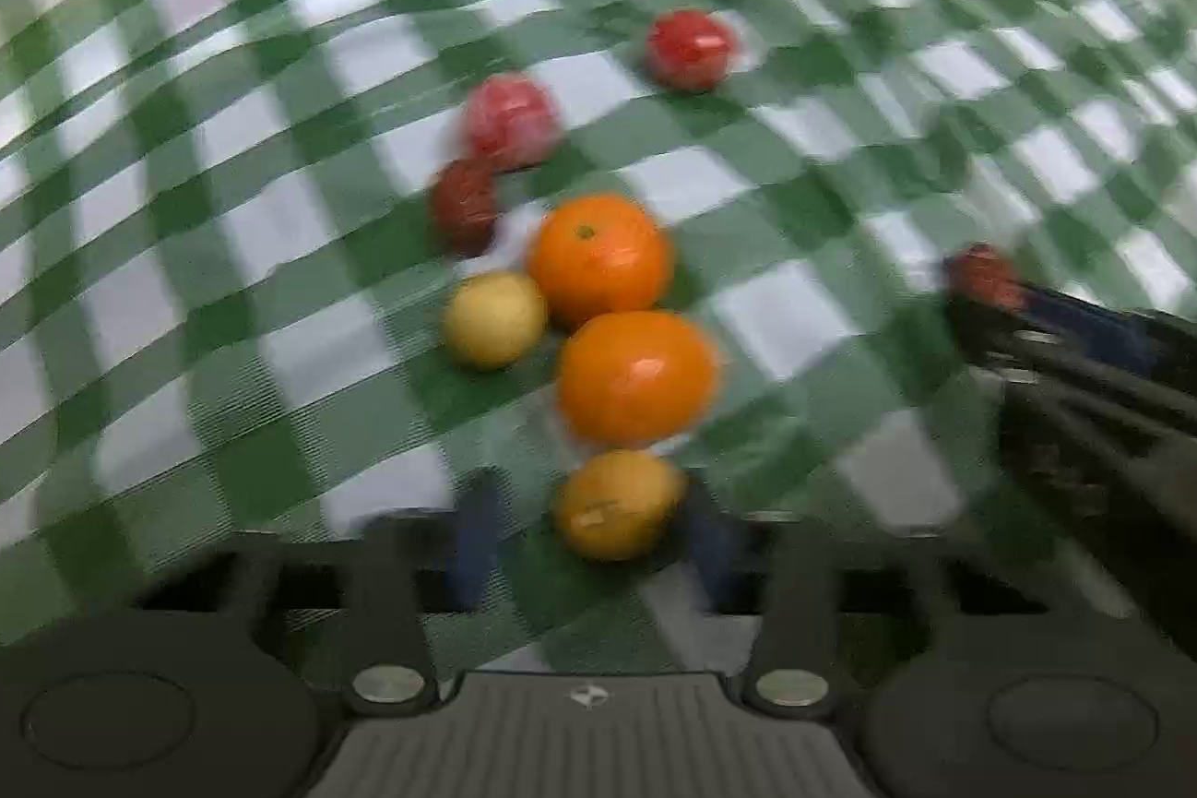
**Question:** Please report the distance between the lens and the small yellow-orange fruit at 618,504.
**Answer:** about 146 mm

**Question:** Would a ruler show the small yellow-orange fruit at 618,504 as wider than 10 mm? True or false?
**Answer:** true

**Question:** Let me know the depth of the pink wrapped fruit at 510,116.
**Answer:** about 205 mm

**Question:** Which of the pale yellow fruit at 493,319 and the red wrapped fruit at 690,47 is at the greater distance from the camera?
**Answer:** the red wrapped fruit

